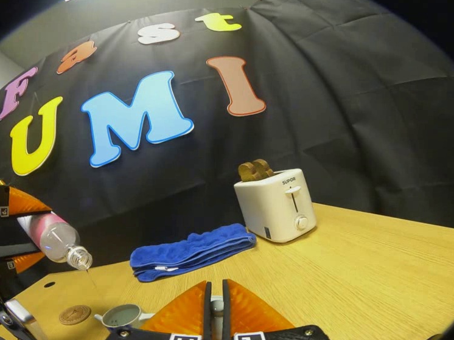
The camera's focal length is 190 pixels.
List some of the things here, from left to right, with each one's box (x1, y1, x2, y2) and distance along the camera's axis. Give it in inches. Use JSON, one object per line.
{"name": "blue letter M", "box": [81, 71, 194, 167], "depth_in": 23.5}
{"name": "blue towel", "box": [130, 223, 256, 282], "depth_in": 17.4}
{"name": "brown letter I", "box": [206, 57, 267, 116], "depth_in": 25.7}
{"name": "white toaster", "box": [234, 168, 316, 243], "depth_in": 15.5}

